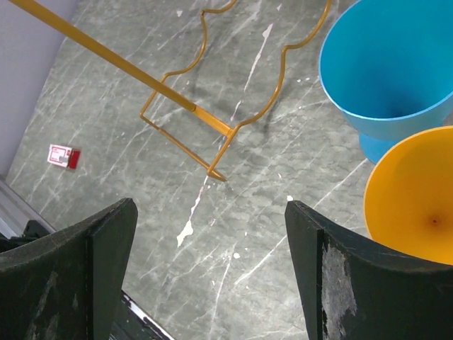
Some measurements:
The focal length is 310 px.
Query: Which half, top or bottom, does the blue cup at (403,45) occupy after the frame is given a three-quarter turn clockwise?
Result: Top.
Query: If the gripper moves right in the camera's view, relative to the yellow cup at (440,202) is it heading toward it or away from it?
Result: Toward it.
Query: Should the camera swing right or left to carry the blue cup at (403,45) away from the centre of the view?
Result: Left.
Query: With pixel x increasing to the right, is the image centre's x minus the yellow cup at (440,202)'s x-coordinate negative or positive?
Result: Negative.
